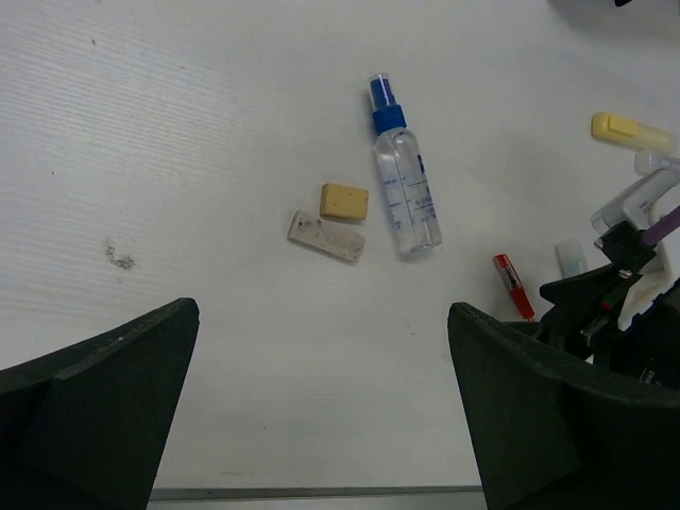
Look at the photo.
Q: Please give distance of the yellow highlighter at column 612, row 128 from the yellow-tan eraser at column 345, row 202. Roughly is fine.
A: About 29 cm.
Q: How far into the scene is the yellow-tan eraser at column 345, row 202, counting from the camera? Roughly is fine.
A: About 30 cm.
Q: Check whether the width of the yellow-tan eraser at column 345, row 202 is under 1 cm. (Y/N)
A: N.
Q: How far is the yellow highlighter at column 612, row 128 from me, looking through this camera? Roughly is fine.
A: About 39 cm.
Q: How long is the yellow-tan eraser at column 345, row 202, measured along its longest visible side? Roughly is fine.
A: About 3 cm.
